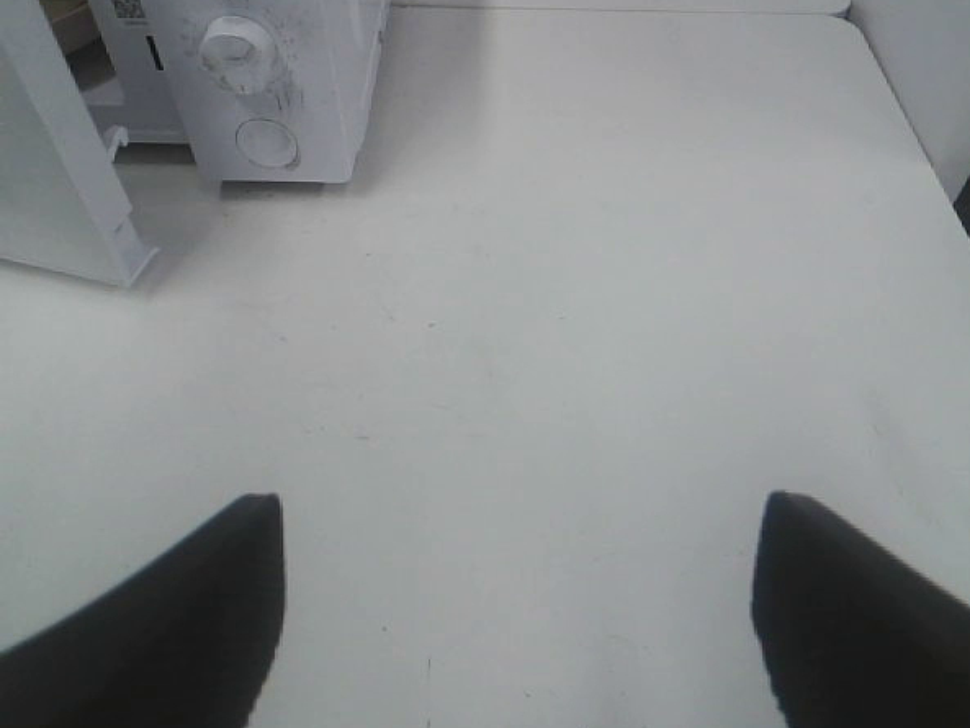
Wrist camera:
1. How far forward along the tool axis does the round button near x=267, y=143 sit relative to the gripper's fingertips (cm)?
About 39.7 cm, forward only.
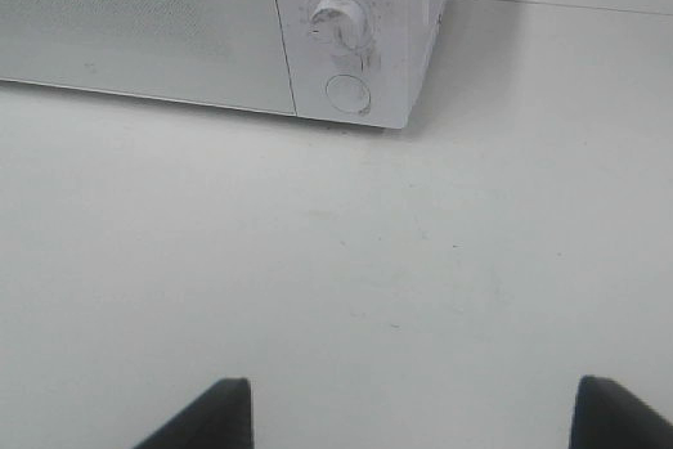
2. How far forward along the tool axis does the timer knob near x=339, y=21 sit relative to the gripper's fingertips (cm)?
About 36.2 cm, forward only.
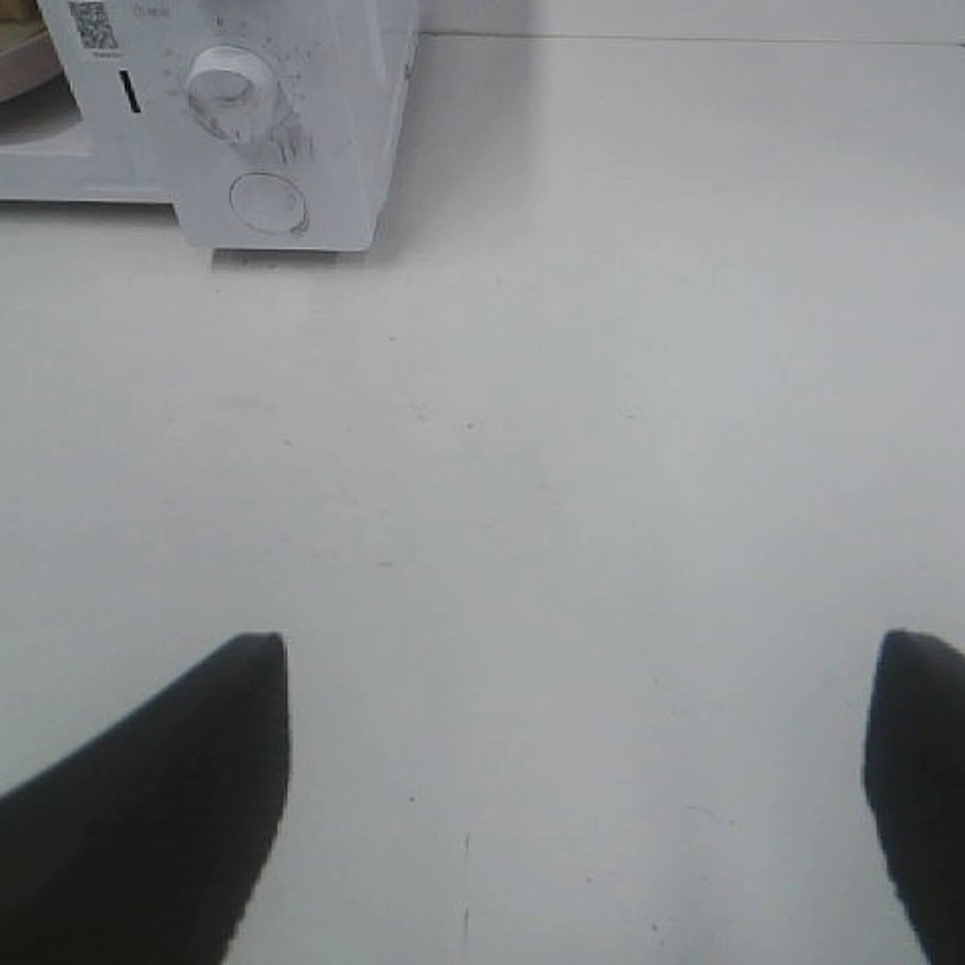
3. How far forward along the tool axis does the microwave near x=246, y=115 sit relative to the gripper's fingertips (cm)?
About 35.4 cm, forward only.
